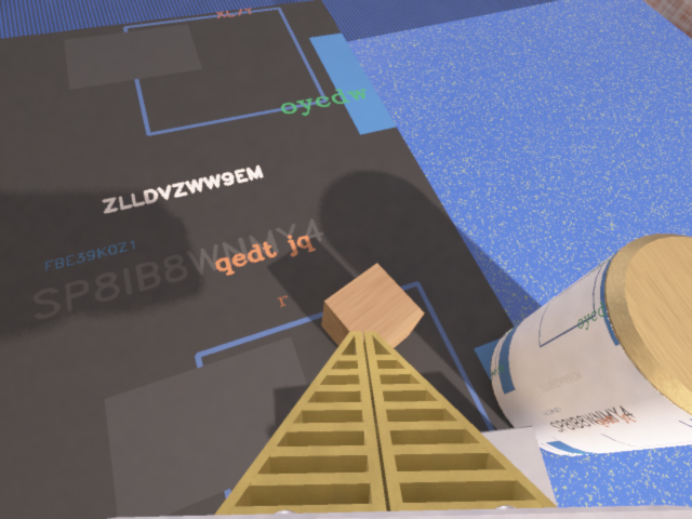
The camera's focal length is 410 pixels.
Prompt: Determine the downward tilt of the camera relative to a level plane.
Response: Roughly 61°

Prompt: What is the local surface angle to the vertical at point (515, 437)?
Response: Roughly 90°

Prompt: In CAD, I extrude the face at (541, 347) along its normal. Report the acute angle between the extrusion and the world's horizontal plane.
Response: Roughly 0°

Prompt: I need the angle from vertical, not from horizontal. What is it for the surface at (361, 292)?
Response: Roughly 90°

